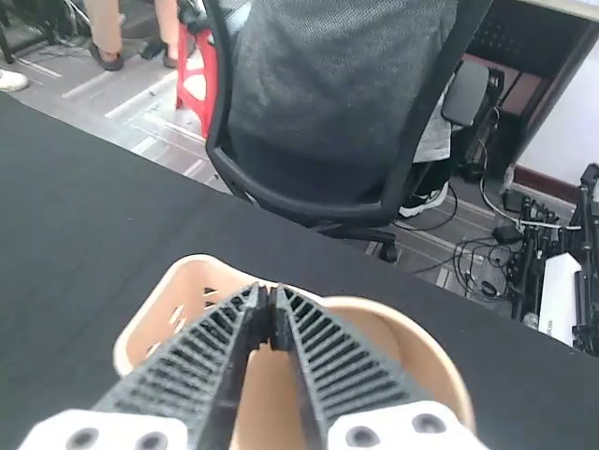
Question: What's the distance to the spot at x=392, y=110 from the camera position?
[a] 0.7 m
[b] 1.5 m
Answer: a

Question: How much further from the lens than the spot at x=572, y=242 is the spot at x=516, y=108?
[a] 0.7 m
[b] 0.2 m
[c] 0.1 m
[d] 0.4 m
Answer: b

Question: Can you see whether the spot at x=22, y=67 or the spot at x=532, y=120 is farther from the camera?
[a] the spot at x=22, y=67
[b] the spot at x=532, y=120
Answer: a

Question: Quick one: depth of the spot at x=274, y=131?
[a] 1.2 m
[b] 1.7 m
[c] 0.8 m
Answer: c

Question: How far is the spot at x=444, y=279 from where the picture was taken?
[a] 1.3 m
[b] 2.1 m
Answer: a

